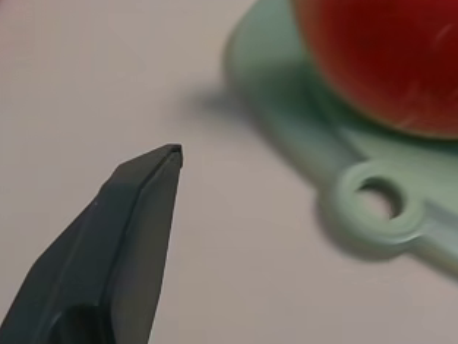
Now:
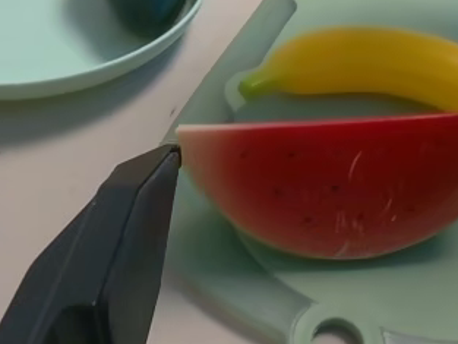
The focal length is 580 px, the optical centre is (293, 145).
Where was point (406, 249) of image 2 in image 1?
out of view
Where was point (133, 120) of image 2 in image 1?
out of view
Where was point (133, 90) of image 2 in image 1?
out of view
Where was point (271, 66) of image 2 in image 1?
out of view
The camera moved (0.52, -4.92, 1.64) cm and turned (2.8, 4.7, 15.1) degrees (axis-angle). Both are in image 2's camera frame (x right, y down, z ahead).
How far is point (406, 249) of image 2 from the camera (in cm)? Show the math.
Match in image 1: out of view, so can't triangulate
Depth ≈ 24.7 cm
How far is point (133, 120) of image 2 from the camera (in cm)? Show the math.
Match in image 1: out of view, so can't triangulate
Depth ≈ 29.2 cm
